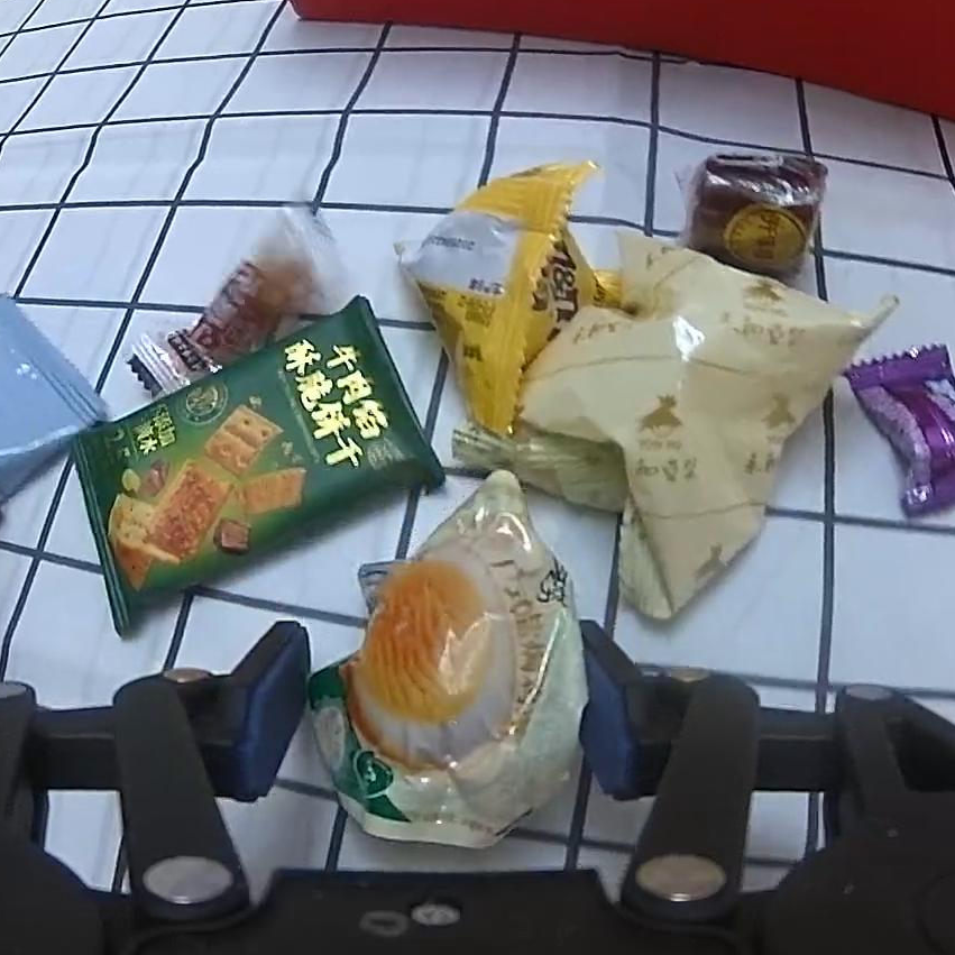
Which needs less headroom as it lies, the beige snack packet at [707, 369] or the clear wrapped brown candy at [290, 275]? The clear wrapped brown candy.
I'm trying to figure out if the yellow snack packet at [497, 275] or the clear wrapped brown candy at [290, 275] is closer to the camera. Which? The yellow snack packet.
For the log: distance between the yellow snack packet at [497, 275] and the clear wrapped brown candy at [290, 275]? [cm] Approximately 5.8 centimetres.
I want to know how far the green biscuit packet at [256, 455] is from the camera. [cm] Approximately 19.0 centimetres.
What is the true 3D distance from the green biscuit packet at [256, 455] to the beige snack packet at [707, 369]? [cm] Approximately 10.1 centimetres.
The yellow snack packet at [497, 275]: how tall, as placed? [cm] Approximately 4.5 centimetres.
